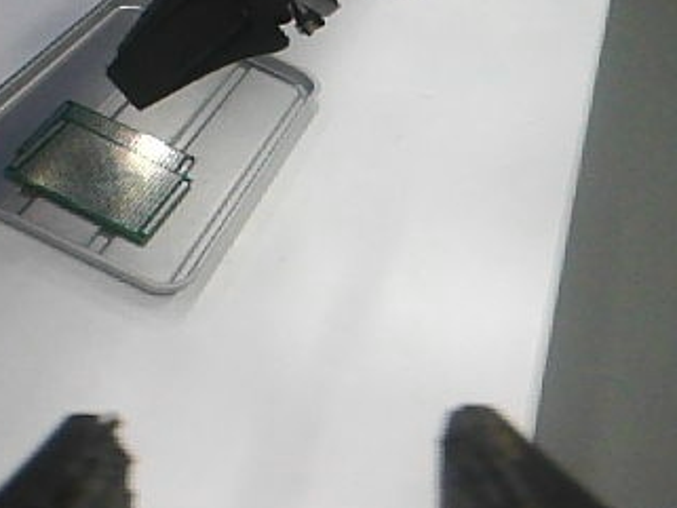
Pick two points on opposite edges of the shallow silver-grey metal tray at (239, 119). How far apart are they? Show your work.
Actual span: about 15.0 cm
Opposite edges: (11, 76), (257, 198)
Span in the image = sqrt((257 - 11)^2 + (198 - 76)^2) = 275 px
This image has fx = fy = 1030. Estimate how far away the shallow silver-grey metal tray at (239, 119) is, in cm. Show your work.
Depth = focal length * actual span / span in the image = 1030 * 15.0 / 275 = 56.2 cm
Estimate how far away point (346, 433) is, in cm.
46.9
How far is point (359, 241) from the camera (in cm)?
57.1
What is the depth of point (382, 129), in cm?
65.9
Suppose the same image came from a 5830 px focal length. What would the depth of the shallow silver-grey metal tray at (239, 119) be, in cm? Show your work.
Depth = focal length * actual span / span in the image = 5830 * 15.0 / 275 = 318.0 cm
